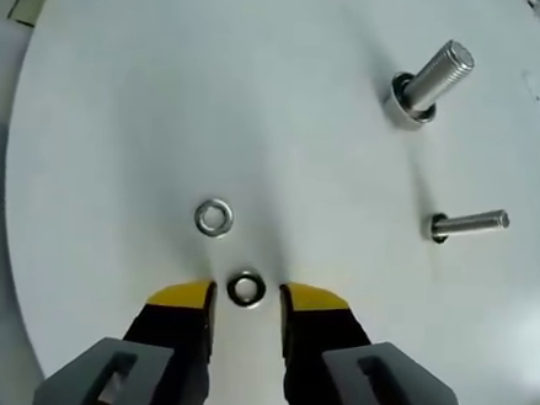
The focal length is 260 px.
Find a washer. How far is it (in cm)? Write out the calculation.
Pixel: (245, 288)
Opposite edges: (226, 289), (265, 289)
Span in the image = 265 − 226 = 39 px
Real span ≈ 1.9 cm
Distance from the camera = focal length × real span ÷ span in the image = 260 × 1.9 ÷ 39 = 12.7 cm
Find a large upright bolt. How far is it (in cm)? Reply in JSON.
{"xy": [433, 80], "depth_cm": 9.9}
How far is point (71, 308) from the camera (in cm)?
11.5
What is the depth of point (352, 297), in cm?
11.5
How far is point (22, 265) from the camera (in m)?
0.121
